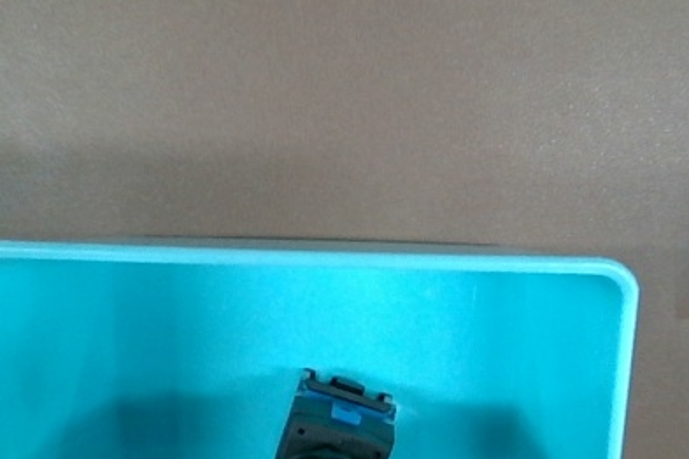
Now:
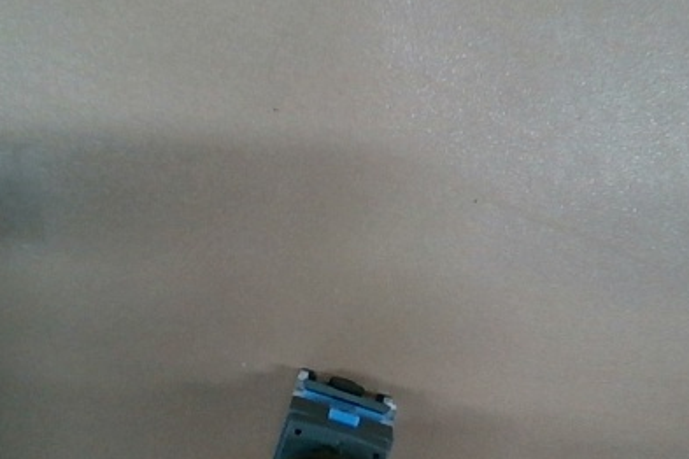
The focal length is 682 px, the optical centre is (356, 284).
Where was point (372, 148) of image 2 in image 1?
out of view
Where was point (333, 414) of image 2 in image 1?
moved
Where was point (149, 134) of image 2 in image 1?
out of view
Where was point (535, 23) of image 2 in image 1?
out of view
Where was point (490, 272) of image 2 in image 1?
out of view
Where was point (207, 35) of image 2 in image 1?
out of view
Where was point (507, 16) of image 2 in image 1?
out of view
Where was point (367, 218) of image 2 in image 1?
out of view
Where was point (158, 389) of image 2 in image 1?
out of view
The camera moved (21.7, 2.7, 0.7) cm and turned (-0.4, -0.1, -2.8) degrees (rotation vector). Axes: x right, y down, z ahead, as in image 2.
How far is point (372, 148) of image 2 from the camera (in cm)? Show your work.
Same point in image 1: out of view, so can't triangulate
Depth by eye ≈ 19.5 cm
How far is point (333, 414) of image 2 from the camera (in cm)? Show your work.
Same point in image 1: it moved, so can't triangulate
Depth by eye ≈ 18.1 cm
